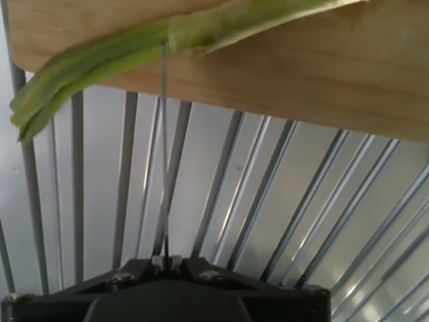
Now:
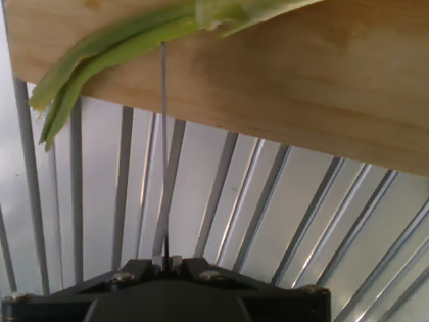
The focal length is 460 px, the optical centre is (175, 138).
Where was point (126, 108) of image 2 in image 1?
[130, 93]
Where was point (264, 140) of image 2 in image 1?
[270, 116]
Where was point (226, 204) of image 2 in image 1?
[229, 183]
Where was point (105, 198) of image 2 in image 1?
[106, 184]
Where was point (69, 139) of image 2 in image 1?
[71, 126]
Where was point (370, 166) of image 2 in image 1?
[373, 136]
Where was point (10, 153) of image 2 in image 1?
[6, 144]
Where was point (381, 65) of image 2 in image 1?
[391, 37]
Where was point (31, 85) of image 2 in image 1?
[29, 74]
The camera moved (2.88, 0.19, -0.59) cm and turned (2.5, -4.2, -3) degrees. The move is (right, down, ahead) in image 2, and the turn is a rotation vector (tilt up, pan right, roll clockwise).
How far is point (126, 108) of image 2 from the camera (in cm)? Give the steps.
Match in image 1: (130, 93)
Lens distortion: small
With the camera's turn undone = (130, 93) rotated by (-2.5, 4.2, 3) degrees = (166, 112)
Parallax in x = 166 - 126 = 40 px
Pixels from centre = 166 - 175 = -9 px
Depth = (focal length * move right - pixels from centre * move ahead) / parallax = (460 * 2.88 - (-9) * (-0.59)) / 40 = (1324.8 - 5.31) / 40 = 1319.49 / 40 = 33.0 cm
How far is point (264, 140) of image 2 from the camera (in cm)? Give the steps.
Match in image 1: (270, 116)
Lens distortion: small
With the camera's turn undone = (270, 116) rotated by (-2.5, 4.2, 3) degrees = (306, 142)
Parallax in x = 306 - 264 = 42 px
Pixels from centre = 306 - 175 = 131 px
Depth = (focal length * move right - pixels from centre * move ahead) / parallax = (460 * 2.88 - 131 * (-0.59)) / 42 = (1324.8 - (-77.29)) / 42 = 1402.09 / 42 = 33.4 cm
